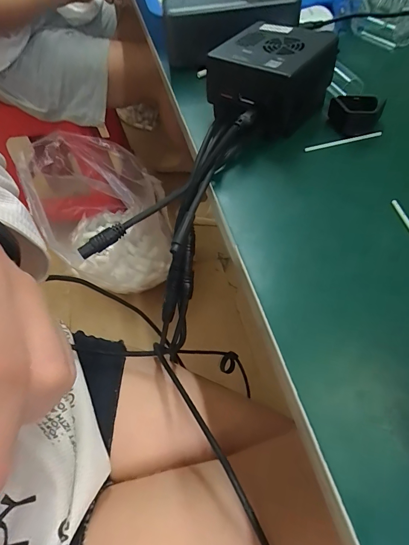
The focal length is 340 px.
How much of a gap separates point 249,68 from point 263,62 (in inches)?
0.42

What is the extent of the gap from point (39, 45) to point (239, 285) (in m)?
0.767

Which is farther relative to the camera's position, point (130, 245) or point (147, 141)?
point (147, 141)

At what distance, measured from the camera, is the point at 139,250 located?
0.998 m

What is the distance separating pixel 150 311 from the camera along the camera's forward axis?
101.3cm

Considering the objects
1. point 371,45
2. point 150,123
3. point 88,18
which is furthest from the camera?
point 150,123

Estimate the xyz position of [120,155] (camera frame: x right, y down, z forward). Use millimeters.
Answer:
(-199, -278, 796)

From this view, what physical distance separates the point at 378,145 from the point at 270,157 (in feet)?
0.280

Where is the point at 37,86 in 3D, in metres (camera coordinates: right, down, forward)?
(-0.382, -0.425, 0.771)

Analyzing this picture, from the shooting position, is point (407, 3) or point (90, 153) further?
point (90, 153)

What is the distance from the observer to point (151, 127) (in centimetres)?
148.7

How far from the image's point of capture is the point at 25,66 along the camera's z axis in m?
0.756

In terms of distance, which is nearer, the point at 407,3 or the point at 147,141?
the point at 407,3

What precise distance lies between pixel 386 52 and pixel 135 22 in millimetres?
598

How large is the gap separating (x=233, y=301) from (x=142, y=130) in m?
0.971

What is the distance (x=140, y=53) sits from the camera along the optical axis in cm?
76.9

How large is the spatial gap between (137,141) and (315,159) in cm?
147.6

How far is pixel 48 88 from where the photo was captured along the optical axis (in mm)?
770

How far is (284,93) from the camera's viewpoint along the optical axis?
0.244m

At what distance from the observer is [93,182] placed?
904mm

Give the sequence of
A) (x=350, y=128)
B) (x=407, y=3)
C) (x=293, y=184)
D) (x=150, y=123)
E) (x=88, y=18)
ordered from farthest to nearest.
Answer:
(x=150, y=123) → (x=88, y=18) → (x=407, y=3) → (x=293, y=184) → (x=350, y=128)

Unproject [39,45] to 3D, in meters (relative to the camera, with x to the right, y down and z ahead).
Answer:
(-0.363, -0.500, 0.741)

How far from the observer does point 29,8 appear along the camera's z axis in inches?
27.63
